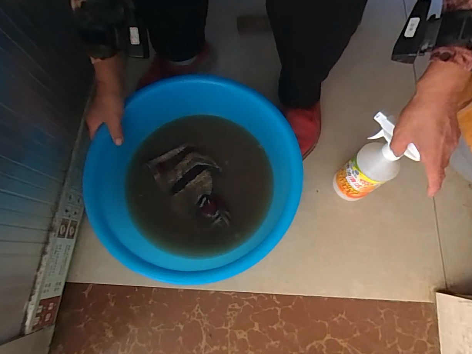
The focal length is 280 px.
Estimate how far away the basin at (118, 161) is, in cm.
53.5
